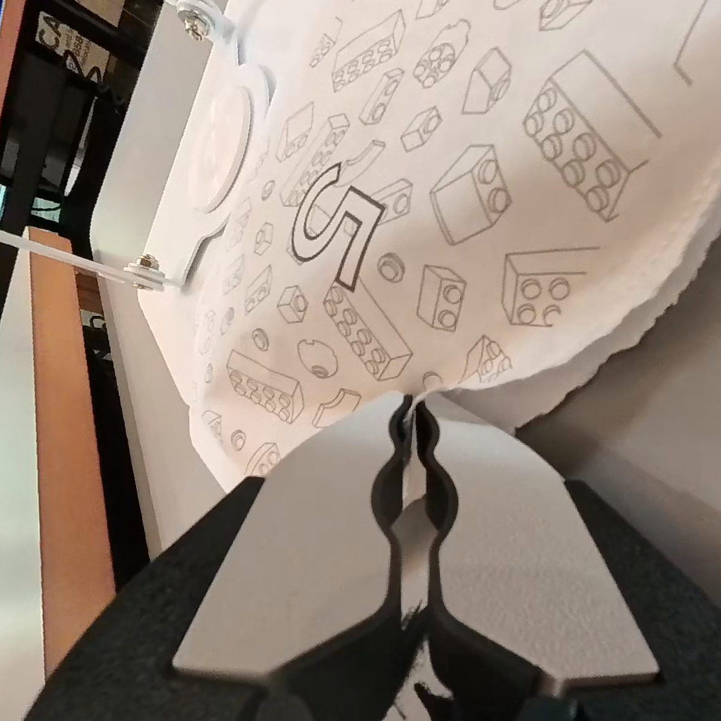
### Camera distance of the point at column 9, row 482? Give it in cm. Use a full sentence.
Looking through the camera, the point at column 9, row 482 is about 36.2 cm away.

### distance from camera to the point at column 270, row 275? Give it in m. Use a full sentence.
The point at column 270, row 275 has a depth from the camera of 0.165 m.

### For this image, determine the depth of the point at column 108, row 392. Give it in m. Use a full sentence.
The z-distance from the camera to the point at column 108, row 392 is 0.406 m.

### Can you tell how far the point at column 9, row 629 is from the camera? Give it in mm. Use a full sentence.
Along the camera's viewing axis, the point at column 9, row 629 is 285 mm out.

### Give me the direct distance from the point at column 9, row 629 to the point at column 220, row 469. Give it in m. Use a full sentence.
A straight line from the point at column 9, row 629 to the point at column 220, row 469 would be 0.210 m long.

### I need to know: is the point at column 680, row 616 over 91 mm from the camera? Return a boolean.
false

